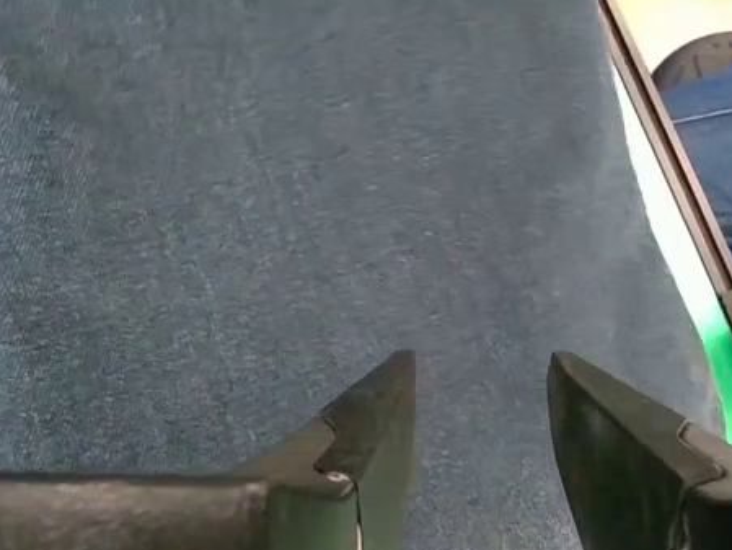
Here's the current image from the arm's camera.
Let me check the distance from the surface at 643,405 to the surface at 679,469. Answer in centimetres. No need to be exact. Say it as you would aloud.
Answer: two centimetres
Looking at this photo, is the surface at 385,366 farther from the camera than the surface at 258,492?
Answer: yes
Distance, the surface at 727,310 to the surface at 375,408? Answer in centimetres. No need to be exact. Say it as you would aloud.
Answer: twenty-six centimetres
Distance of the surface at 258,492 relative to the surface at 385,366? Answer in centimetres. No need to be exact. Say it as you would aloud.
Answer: six centimetres
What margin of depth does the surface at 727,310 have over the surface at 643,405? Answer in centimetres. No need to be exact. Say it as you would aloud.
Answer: eighteen centimetres
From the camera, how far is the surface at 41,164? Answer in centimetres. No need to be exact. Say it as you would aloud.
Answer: eighteen centimetres
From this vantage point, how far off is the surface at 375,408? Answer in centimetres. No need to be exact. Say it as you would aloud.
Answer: eight centimetres
